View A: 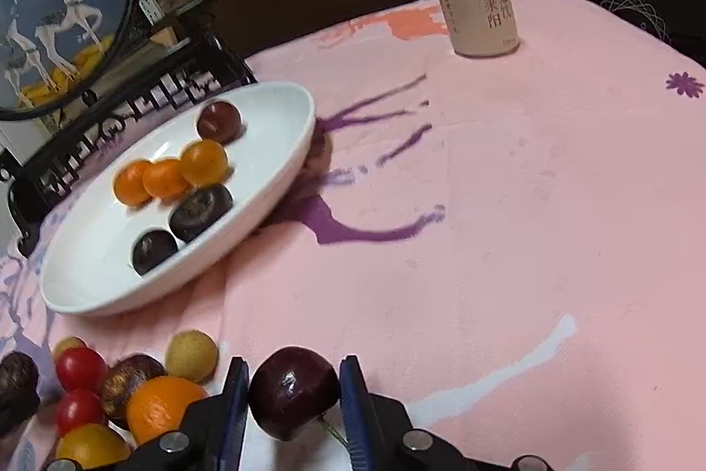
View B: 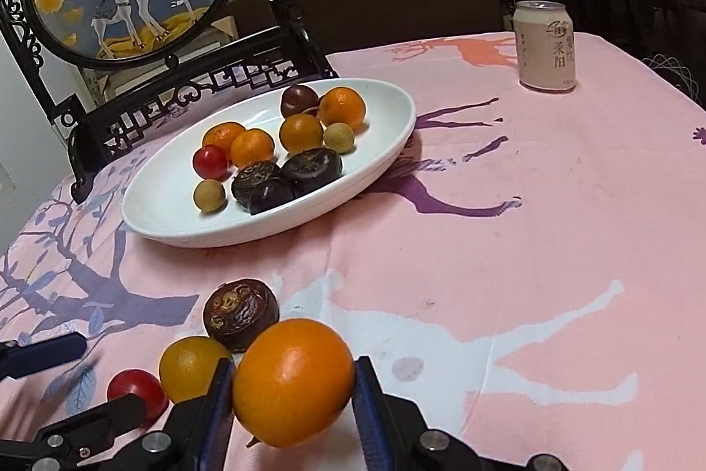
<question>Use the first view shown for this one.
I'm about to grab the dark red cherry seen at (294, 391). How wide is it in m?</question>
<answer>about 0.03 m</answer>
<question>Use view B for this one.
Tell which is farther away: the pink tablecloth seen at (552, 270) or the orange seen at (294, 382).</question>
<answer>the pink tablecloth</answer>
